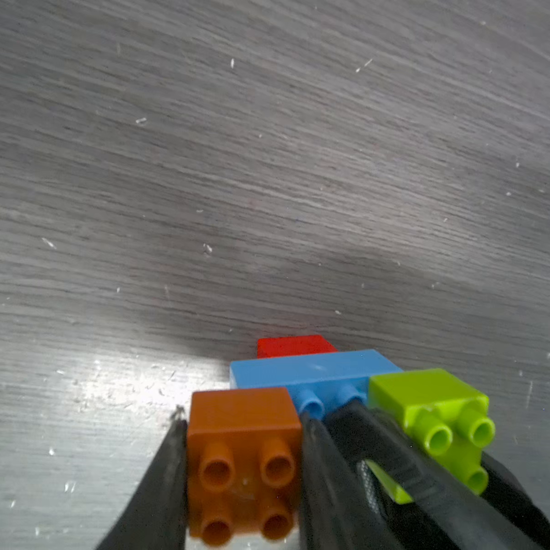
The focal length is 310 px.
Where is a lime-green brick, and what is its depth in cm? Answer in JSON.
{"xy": [436, 414], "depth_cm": 9.1}
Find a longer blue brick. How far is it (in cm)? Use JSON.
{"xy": [312, 374], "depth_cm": 10.4}
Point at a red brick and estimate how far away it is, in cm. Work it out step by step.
Pixel: (293, 345)
Opposite edges: (257, 348), (331, 344)
Size in the image = sqrt((331 - 257)**2 + (348 - 344)**2) = 74 px
Actual size ~ 3.4 cm
Distance = focal length * actual size / size in the image = 310 * 3.4 / 74 = 14.2 cm
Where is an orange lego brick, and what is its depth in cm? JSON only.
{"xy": [242, 457], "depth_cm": 7.6}
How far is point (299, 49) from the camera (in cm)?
12.7
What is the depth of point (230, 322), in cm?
13.7
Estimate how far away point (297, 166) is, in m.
0.134
